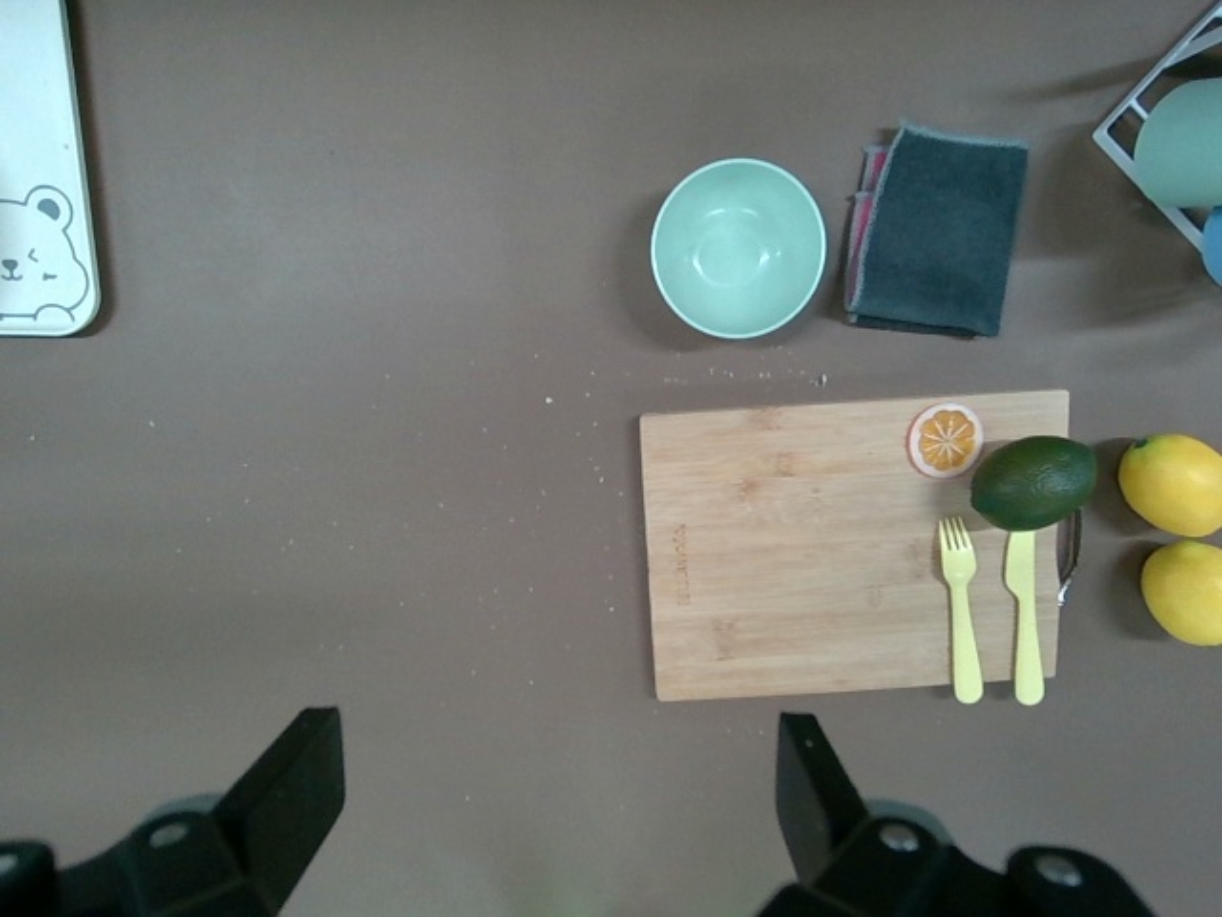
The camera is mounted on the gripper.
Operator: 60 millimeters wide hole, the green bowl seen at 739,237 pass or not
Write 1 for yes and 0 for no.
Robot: 0
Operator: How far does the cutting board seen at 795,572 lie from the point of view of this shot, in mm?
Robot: 586 millimeters
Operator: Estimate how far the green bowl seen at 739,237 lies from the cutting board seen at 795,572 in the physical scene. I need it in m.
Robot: 0.261 meters
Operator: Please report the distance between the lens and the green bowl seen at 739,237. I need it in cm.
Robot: 54.2 centimeters
